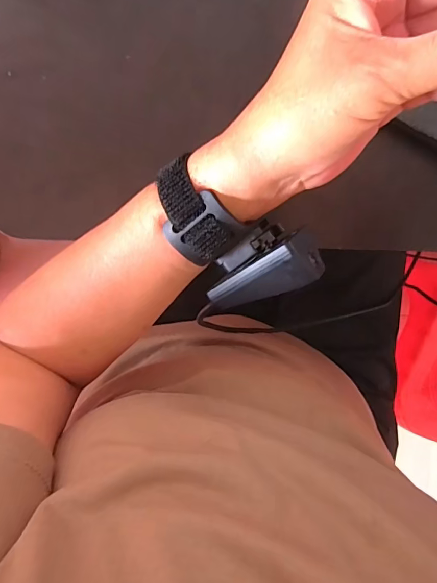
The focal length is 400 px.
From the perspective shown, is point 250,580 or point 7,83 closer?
point 250,580

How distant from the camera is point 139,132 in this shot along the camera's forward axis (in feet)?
0.989

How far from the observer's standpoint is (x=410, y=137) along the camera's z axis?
0.290 m

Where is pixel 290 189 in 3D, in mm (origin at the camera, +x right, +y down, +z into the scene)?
(37, -53, 209)

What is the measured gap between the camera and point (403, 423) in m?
0.638

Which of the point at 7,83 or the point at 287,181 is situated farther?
the point at 7,83

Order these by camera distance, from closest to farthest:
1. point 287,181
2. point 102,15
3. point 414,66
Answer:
point 414,66, point 287,181, point 102,15

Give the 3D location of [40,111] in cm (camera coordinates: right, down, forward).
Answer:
(-13.0, -13.2, 29.4)

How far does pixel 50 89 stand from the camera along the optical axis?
293mm

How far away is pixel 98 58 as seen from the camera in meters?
0.292

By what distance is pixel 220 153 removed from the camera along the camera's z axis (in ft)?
0.631

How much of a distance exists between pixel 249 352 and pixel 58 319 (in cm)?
17.8

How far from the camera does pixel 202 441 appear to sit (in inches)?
8.19

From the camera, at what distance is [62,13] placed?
0.285 metres

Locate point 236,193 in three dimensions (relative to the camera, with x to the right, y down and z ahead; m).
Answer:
(0.009, -0.049, 0.200)

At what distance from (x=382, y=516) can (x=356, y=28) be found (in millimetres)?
231

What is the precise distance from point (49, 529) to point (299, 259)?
170mm

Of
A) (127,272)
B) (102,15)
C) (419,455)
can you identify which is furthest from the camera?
(419,455)

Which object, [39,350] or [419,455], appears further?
[419,455]

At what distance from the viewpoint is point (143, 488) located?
0.179 meters

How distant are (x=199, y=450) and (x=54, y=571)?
0.262ft

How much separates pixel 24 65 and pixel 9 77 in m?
0.013

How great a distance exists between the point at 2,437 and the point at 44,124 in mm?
220
